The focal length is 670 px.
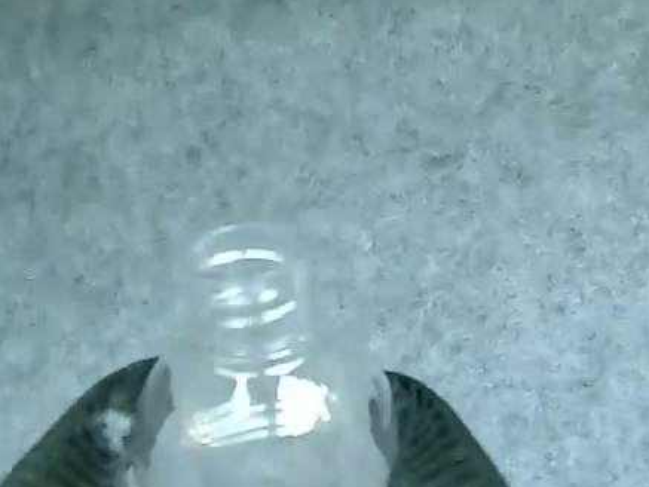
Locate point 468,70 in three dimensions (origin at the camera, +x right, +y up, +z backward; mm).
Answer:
(51, 61, -242)

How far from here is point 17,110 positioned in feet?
0.747

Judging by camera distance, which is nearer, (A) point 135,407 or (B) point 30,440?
(A) point 135,407

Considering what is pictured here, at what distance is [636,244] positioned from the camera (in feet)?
0.813

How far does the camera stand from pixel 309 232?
0.237m

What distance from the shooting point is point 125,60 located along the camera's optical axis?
23.1 cm

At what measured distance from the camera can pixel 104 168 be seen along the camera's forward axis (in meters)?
0.230

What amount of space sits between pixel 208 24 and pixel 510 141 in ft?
0.375

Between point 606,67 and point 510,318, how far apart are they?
9.6 centimetres

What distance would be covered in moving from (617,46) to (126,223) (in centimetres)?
18.5

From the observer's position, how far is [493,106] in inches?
9.57

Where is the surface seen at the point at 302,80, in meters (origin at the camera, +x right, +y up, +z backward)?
(-0.008, 0.057, -0.237)

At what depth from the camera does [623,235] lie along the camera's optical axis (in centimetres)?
24.7

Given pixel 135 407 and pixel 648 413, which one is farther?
pixel 648 413

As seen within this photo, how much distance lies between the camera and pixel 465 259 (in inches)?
9.53

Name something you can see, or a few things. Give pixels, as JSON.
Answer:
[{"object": "clear thread-necked bottle", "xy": [245, 318]}]

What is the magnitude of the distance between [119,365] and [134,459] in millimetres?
135
